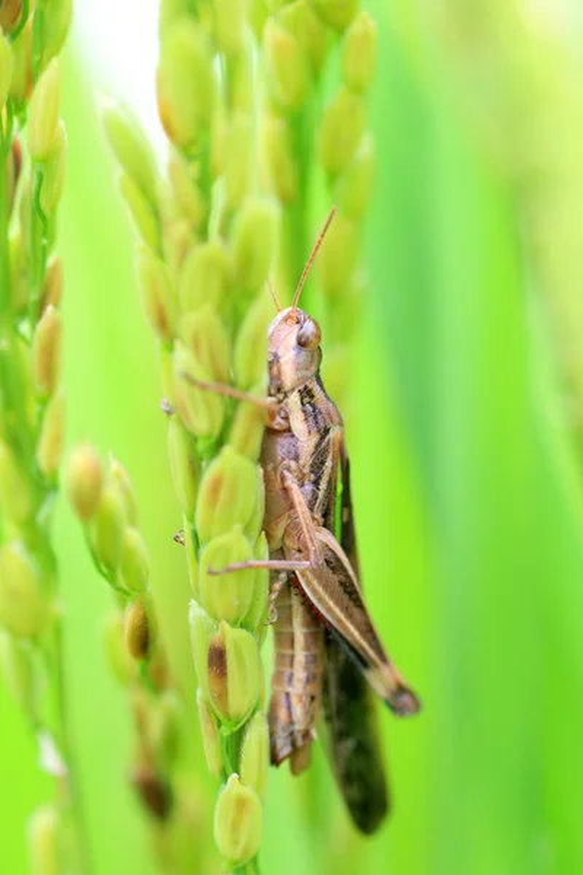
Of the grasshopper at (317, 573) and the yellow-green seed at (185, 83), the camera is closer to the yellow-green seed.
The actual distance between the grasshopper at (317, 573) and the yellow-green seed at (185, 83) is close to 5 cm.
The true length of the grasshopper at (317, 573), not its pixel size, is 5 cm.
